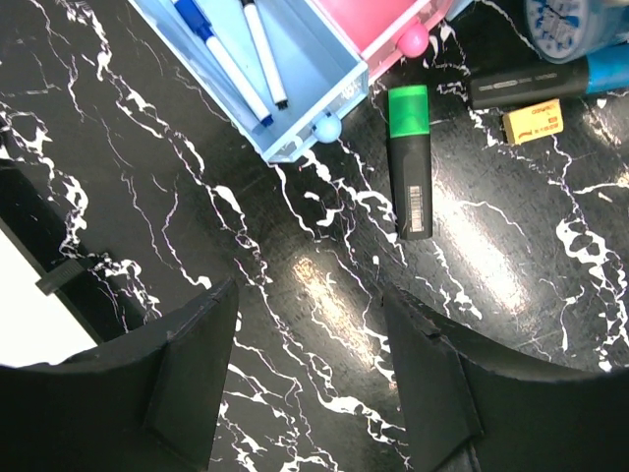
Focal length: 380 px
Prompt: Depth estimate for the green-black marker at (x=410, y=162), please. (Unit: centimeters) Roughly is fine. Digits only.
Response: 26

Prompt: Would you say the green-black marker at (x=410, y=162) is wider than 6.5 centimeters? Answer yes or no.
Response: no

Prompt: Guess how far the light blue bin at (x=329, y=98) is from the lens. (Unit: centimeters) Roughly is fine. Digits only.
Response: 20

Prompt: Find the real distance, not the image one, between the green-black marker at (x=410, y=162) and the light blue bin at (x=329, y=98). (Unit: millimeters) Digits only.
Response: 87

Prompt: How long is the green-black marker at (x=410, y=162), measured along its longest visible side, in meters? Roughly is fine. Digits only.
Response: 0.11

